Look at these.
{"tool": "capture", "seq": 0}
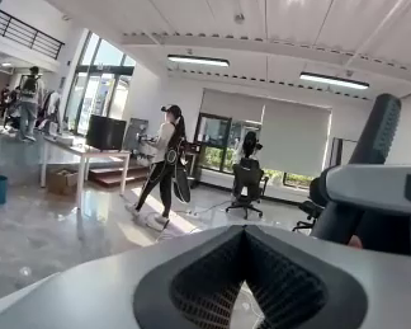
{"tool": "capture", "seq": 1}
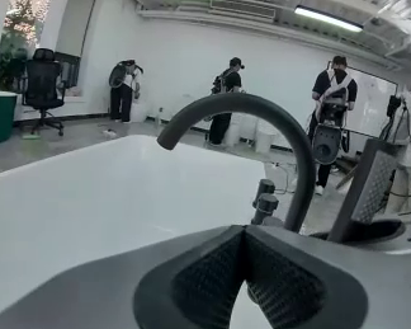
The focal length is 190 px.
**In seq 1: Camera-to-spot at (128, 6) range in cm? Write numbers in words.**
Three hundred thirty-two centimetres

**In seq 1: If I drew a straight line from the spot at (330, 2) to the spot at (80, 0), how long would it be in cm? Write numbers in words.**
Four hundred thirty centimetres

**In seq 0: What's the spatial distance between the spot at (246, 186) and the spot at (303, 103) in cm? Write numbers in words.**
Two hundred fifty-five centimetres

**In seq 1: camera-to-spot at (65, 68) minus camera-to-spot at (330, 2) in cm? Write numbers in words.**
Ninety-two centimetres

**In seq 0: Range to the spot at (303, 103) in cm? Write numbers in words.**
Four hundred five centimetres

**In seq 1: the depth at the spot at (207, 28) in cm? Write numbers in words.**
Three hundred sixty centimetres

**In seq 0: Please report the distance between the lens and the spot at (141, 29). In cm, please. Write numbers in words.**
Two hundred eighty-six centimetres

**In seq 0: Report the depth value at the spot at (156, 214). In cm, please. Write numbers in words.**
Two hundred eighty-three centimetres

